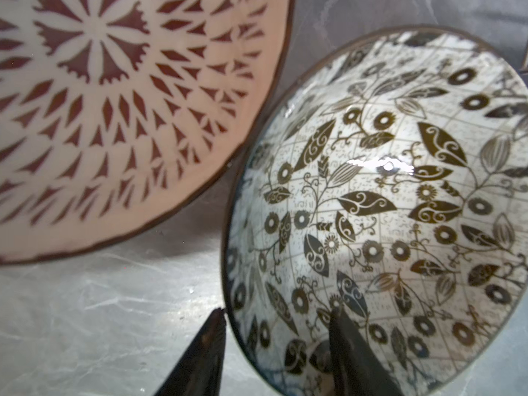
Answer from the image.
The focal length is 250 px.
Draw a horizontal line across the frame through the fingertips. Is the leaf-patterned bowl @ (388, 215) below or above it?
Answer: above
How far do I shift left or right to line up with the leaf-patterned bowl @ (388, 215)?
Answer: 55mm to the right
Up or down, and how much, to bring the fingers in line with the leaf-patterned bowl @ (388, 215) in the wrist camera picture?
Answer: 18mm up
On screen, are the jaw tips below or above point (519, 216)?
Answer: below
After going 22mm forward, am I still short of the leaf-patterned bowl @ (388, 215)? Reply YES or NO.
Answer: YES
